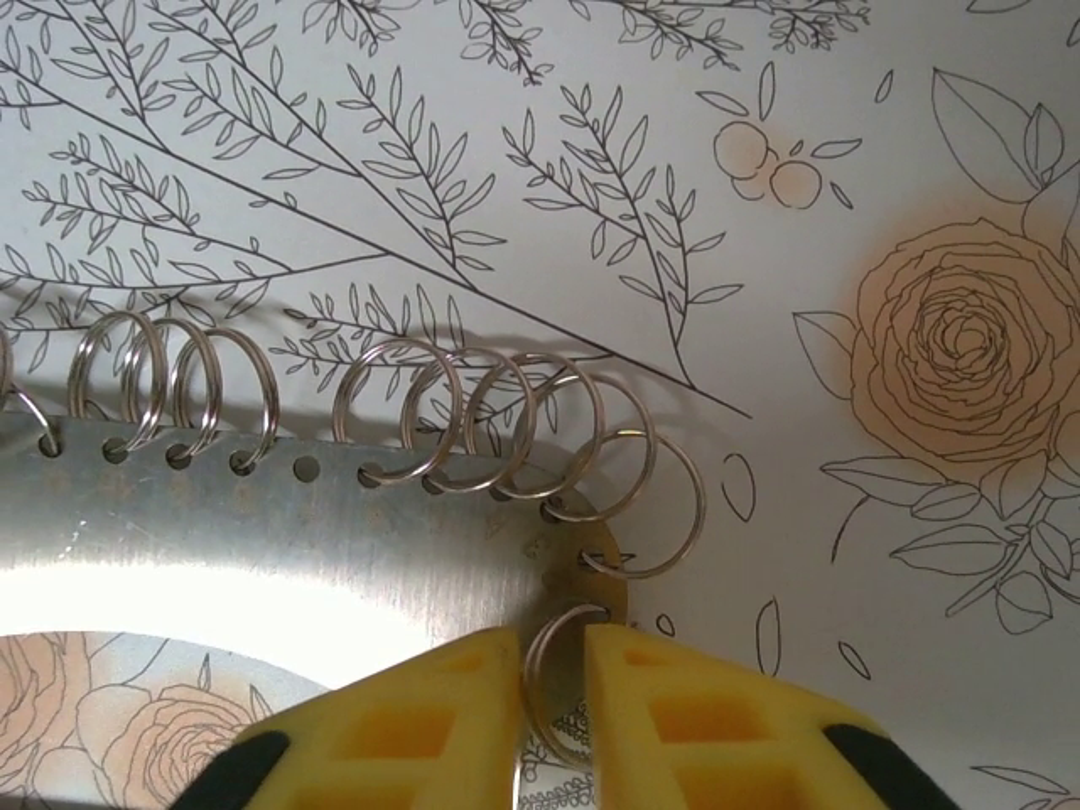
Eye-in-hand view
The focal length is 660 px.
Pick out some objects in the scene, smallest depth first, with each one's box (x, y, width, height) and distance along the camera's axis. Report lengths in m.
- silver metal ring: [172, 327, 108, 145], 0.098 m
- silver metal ring: [122, 317, 101, 145], 0.099 m
- silver metal ring: [464, 353, 142, 147], 0.106 m
- silver metal ring: [400, 348, 137, 145], 0.106 m
- curved metal plate: [0, 413, 626, 274], 0.106 m
- silver metal ring: [8, 383, 54, 74], 0.106 m
- silver metal ring: [331, 338, 131, 146], 0.108 m
- silver metal ring: [68, 312, 101, 140], 0.109 m

